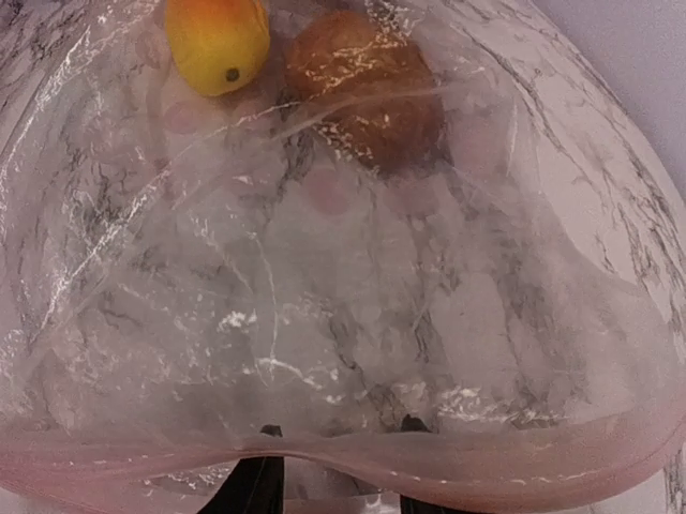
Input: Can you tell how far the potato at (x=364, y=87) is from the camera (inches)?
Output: About 6.2 inches.
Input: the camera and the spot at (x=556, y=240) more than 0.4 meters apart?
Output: nope
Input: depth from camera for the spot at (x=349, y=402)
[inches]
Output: Close to 5.3 inches.
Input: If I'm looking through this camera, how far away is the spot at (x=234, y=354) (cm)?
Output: Roughly 13.5 centimeters from the viewpoint.
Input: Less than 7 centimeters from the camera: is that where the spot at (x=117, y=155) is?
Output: nope
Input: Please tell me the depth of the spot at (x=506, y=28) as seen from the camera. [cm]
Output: The depth is 31.6 centimeters.
